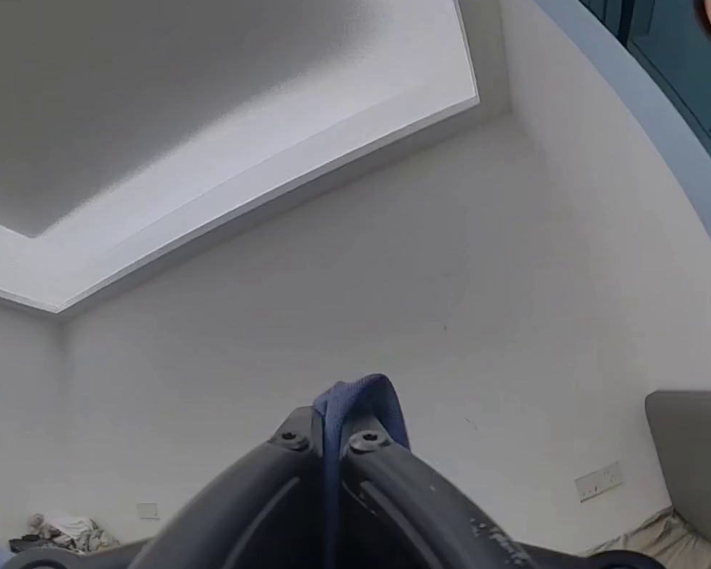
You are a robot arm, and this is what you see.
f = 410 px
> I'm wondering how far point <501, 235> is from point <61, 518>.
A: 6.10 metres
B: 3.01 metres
B
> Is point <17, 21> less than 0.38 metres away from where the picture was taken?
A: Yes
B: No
B
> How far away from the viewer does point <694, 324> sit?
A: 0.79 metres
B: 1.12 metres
A
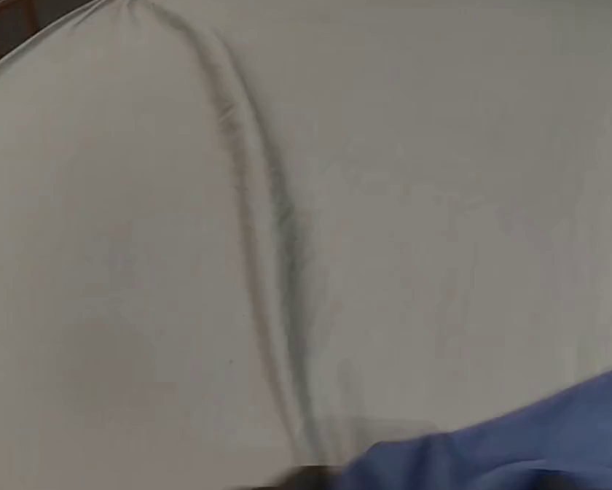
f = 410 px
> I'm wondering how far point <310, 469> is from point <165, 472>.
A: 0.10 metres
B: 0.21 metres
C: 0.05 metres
C
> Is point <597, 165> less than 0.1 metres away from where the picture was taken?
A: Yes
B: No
B
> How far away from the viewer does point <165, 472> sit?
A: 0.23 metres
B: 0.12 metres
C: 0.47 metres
B
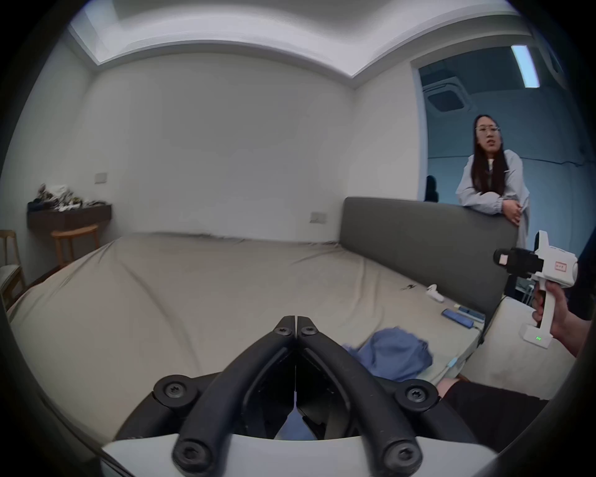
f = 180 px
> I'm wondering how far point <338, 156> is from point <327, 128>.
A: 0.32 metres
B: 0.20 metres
A
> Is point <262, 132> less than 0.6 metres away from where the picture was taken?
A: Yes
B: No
B
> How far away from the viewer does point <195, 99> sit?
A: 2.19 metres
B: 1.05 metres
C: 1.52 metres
B
